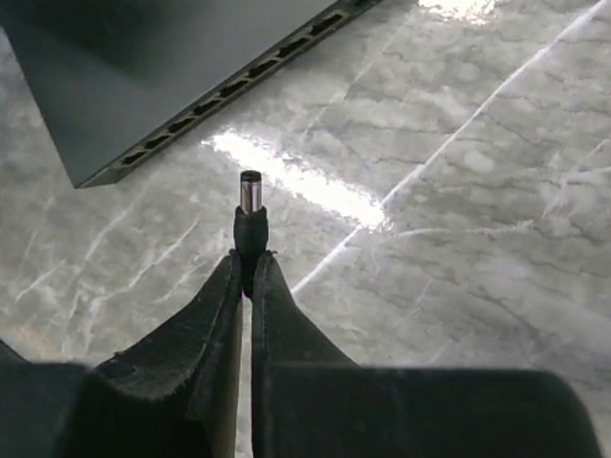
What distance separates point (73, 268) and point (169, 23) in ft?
0.47

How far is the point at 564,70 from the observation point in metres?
0.18

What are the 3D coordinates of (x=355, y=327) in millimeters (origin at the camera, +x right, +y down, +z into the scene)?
(19, 39, 221)

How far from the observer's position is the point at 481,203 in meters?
0.19

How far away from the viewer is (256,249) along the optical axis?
140 mm

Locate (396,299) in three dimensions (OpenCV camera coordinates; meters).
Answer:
(0.034, 0.026, 0.212)

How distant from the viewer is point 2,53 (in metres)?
0.28

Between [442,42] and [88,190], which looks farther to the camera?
[88,190]

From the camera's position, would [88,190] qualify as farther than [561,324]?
Yes

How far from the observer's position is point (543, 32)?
176mm

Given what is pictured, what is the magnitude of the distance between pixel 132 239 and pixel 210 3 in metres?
0.12

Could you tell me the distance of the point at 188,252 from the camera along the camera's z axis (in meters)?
0.25

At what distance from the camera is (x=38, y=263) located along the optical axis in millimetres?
291

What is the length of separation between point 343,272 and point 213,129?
0.08 meters

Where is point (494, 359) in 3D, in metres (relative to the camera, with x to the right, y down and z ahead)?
(0.066, 0.046, 0.201)

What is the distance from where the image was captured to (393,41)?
0.639 ft

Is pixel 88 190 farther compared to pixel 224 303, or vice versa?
pixel 88 190

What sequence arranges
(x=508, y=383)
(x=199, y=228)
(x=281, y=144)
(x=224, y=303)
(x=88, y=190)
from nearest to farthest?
(x=508, y=383), (x=224, y=303), (x=281, y=144), (x=199, y=228), (x=88, y=190)

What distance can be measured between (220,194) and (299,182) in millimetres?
38

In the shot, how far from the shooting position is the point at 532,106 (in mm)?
181

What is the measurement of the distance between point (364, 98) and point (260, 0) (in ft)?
0.17

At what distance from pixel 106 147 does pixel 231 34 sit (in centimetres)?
7.4

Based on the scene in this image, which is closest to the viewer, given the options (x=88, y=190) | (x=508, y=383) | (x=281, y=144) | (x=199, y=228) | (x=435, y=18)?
(x=508, y=383)
